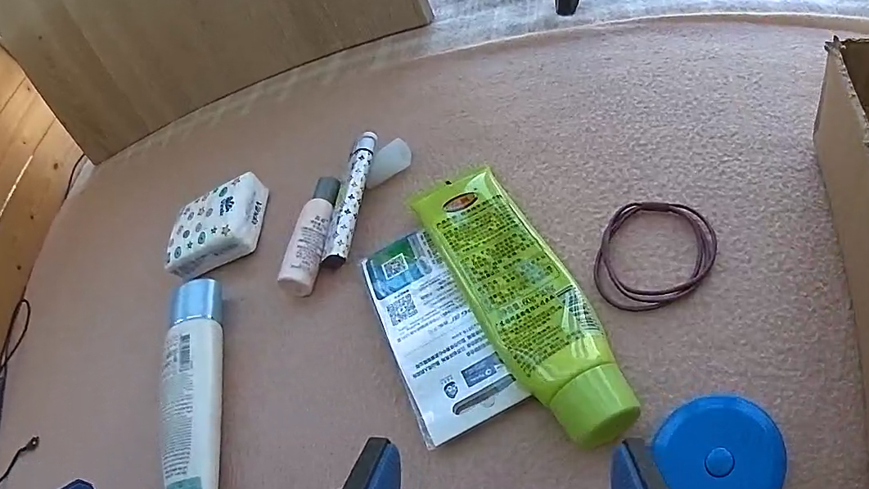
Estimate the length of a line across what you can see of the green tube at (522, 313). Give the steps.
Actual size ≈ 4.1 cm
Edges: (488, 335), (575, 281)
Size in the image = √((575 - 488)² + (335 - 281)²) = 102 px
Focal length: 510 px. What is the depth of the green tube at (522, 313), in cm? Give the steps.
Distance from the camera = focal length · actual size / size in the image = 510 · 4.1 / 102 = 20.5 cm
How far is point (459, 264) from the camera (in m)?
0.22
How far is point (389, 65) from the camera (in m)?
0.34
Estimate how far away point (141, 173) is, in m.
0.43
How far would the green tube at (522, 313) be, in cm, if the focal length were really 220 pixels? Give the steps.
Distance from the camera = focal length · actual size / size in the image = 220 · 4.1 / 102 = 8.8 cm
